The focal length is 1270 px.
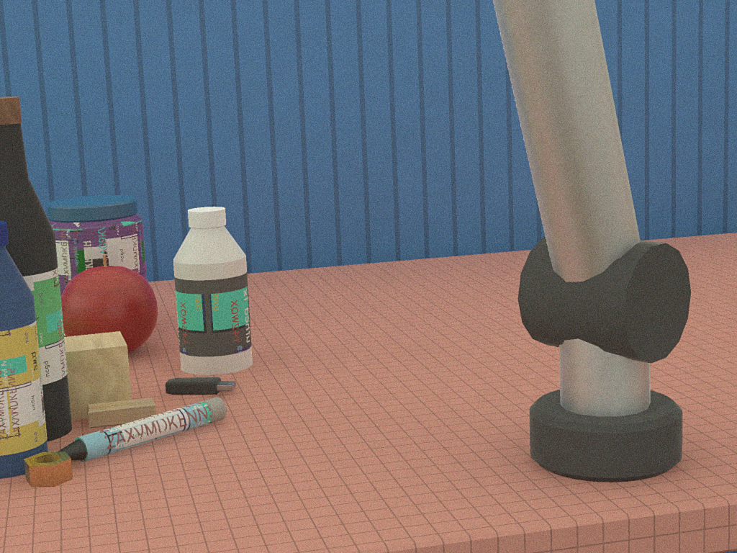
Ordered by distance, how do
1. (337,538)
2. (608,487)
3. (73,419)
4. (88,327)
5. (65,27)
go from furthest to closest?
(65,27)
(88,327)
(73,419)
(608,487)
(337,538)

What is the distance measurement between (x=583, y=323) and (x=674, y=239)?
873 mm

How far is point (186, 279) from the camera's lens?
100.6 cm

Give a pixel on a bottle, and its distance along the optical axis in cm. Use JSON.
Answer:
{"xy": [211, 297], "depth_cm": 100.3}

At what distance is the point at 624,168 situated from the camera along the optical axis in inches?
28.24

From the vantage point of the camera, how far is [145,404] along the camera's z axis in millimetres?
894

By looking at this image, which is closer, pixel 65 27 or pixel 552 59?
pixel 552 59

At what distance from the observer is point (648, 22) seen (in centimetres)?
160.0

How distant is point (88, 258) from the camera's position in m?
1.129

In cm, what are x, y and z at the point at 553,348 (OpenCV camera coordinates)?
(15.4, 6.0, 105.2)

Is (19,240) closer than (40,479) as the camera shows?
No

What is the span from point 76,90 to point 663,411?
2.996ft

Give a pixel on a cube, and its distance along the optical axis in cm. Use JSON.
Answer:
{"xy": [96, 371], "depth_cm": 90.7}

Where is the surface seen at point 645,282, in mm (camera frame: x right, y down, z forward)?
(158, 3, 721)

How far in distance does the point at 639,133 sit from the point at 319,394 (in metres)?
0.824

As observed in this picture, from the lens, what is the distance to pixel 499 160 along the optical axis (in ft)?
5.198

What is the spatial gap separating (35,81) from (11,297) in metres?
0.719

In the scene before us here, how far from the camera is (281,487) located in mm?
751

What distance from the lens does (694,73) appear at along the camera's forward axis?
64.04 inches
